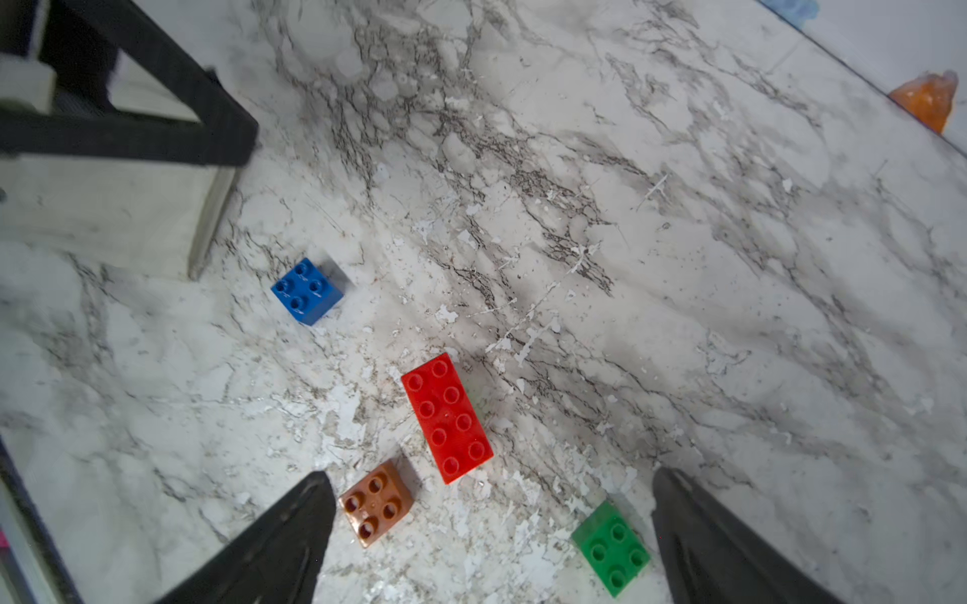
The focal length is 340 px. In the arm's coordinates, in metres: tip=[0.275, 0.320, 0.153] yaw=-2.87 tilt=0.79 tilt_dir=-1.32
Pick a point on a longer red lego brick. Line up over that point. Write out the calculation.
Longer red lego brick: at (455, 433)
Spot straight below the gripper: (484, 458)
Gap right in the picture ≈ -0.016 m
Gap up in the picture ≈ 0.013 m
Picture right, in the arm's axes = (cos(yaw), sin(yaw)) = (cos(-2.87), sin(-2.87)) = (-0.963, -0.268)
Picture up, in the arm's axes = (-sin(yaw), cos(yaw)) = (0.268, -0.963)
Move = gap right × picture right + gap up × picture up = -0.016 × (-0.963, -0.268) + 0.013 × (0.268, -0.963) = (0.019, -0.008) m
Goal = tip + move = (0.275, 0.320) + (0.019, -0.008) = (0.294, 0.312) m
Distance to move = √(0.019² + (-0.008)²) = 0.021 m
Lined up already (within 0.02 m)? 0.021 ≥ 0.02, so no
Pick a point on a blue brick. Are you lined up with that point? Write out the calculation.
Blue brick: at (303, 290)
Spot straight below the gripper: (484, 458)
Gap right in the picture ≈ -0.125 m
Gap up in the picture ≈ 0.097 m
Picture right, in the arm's axes = (cos(yaw), sin(yaw)) = (cos(-2.87), sin(-2.87)) = (-0.963, -0.268)
Picture up, in the arm's axes = (-sin(yaw), cos(yaw)) = (0.268, -0.963)
Move = gap right × picture right + gap up × picture up = -0.125 × (-0.963, -0.268) + 0.097 × (0.268, -0.963) = (0.146, -0.060) m
Goal = tip + move = (0.275, 0.320) + (0.146, -0.060) = (0.421, 0.260) m
Distance to move = √(0.146² + (-0.060)²) = 0.158 m
Lined up (within 0.02 m)? 0.158 ≥ 0.02, so no
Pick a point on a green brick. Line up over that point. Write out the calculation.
Green brick: at (609, 544)
Spot straight below the gripper: (484, 458)
Gap right in the picture ≈ 0.076 m
Gap up in the picture ≈ -0.045 m
Picture right, in the arm's axes = (cos(yaw), sin(yaw)) = (cos(-2.87), sin(-2.87)) = (-0.963, -0.268)
Picture up, in the arm's axes = (-sin(yaw), cos(yaw)) = (0.268, -0.963)
Move = gap right × picture right + gap up × picture up = 0.076 × (-0.963, -0.268) + (-0.045) × (0.268, -0.963) = (-0.085, 0.023) m
Goal = tip + move = (0.275, 0.320) + (-0.085, 0.023) = (0.190, 0.343) m
Distance to move = √((-0.085)² + 0.023²) = 0.088 m
Lined up already (within 0.02 m)? 0.088 ≥ 0.02, so no
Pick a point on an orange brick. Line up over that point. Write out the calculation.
Orange brick: at (377, 502)
Spot straight below the gripper: (484, 458)
Gap right in the picture ≈ -0.063 m
Gap up in the picture ≈ -0.025 m
Picture right, in the arm's axes = (cos(yaw), sin(yaw)) = (cos(-2.87), sin(-2.87)) = (-0.963, -0.268)
Picture up, in the arm's axes = (-sin(yaw), cos(yaw)) = (0.268, -0.963)
Move = gap right × picture right + gap up × picture up = -0.063 × (-0.963, -0.268) + (-0.025) × (0.268, -0.963) = (0.054, 0.041) m
Goal = tip + move = (0.275, 0.320) + (0.054, 0.041) = (0.329, 0.361) m
Distance to move = √(0.054² + 0.041²) = 0.068 m
Lined up already (within 0.02 m)? 0.068 ≥ 0.02, so no
